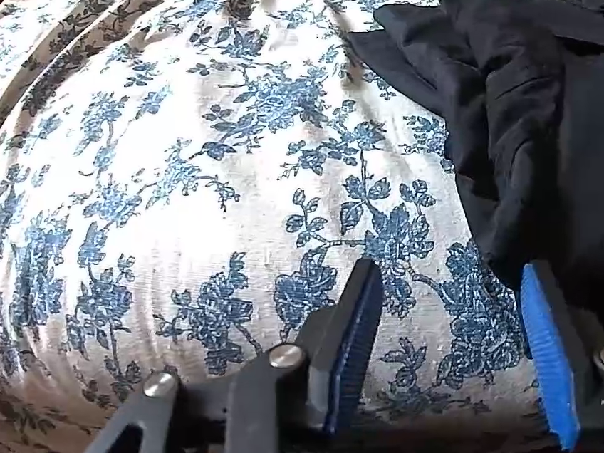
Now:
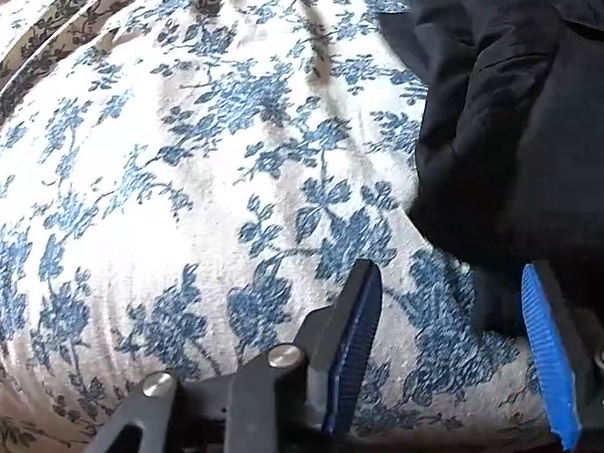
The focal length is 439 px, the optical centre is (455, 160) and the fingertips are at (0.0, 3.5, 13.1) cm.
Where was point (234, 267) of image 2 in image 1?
[281, 255]
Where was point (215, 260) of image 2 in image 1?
[262, 248]
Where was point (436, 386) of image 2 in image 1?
[468, 370]
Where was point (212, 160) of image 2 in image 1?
[255, 156]
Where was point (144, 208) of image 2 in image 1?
[190, 199]
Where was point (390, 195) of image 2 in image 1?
[427, 193]
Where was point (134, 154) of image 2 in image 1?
[177, 148]
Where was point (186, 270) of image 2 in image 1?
[233, 258]
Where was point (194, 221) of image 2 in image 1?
[241, 212]
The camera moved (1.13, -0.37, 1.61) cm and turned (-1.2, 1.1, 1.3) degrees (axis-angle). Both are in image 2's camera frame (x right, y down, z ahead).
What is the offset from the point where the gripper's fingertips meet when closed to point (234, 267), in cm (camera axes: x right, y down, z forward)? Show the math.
In image 1: (281, 255)
Lens distortion: too large to triangulate
Estimated depth ≈ 14.7 cm
Right of the camera ≈ -8.3 cm
Down from the camera ≈ 4.0 cm
Offset = (right, down, depth) - fingertips = (-8.3, 4.0, 14.7) - (0.0, 3.5, 13.1) = (-8.3, 0.5, 1.6) cm
Between the fingers? no
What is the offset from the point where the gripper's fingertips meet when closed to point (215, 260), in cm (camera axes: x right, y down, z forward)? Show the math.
In image 1: (262, 248)
Lens distortion: too large to triangulate
Estimated depth ≈ 14.6 cm
Right of the camera ≈ -9.1 cm
Down from the camera ≈ 3.8 cm
Offset = (right, down, depth) - fingertips = (-9.1, 3.8, 14.6) - (0.0, 3.5, 13.1) = (-9.1, 0.3, 1.5) cm
Between the fingers? no
